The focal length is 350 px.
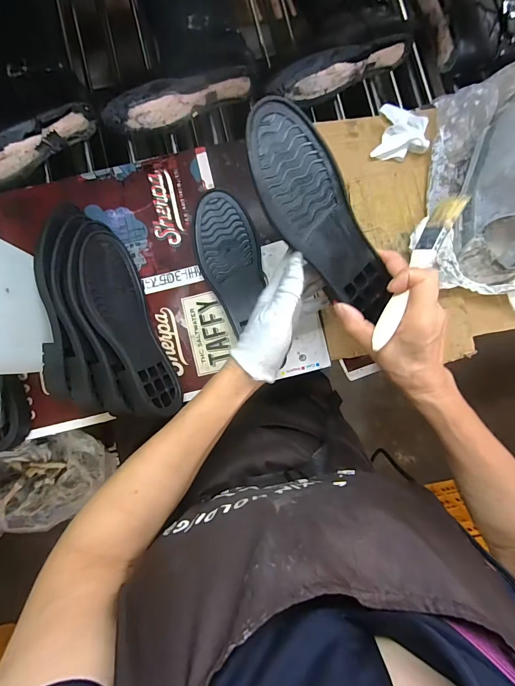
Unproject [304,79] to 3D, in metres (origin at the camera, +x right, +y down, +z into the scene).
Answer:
(0.066, -0.366, 0.462)

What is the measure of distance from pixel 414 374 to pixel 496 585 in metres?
0.16

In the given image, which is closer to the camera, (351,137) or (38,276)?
(38,276)

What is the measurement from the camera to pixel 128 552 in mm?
292

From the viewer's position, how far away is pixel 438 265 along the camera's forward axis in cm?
41.6

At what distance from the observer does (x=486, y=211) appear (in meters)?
0.40

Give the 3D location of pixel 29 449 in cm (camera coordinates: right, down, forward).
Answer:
(-66.1, 30.7, 103.2)

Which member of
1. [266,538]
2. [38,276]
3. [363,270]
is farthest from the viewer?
[38,276]

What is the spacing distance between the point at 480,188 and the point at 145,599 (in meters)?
0.51

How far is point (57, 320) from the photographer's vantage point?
0.39 m

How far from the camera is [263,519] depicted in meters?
0.23

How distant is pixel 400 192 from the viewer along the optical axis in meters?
0.45

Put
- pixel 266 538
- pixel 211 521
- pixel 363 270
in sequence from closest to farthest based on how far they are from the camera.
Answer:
1. pixel 266 538
2. pixel 211 521
3. pixel 363 270

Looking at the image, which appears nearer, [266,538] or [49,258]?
[266,538]

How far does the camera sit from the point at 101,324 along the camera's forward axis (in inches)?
15.23

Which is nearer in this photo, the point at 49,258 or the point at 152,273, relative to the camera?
the point at 49,258

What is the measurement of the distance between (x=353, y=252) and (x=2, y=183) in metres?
0.50

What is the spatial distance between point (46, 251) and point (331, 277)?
0.31m

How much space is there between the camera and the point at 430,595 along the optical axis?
0.19m

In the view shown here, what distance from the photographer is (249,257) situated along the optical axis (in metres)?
0.45

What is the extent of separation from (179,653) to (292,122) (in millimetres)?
377

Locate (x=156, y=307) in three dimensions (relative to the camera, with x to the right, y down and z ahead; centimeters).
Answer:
(-13.3, -4.7, 45.7)

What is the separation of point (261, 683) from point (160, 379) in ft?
1.00
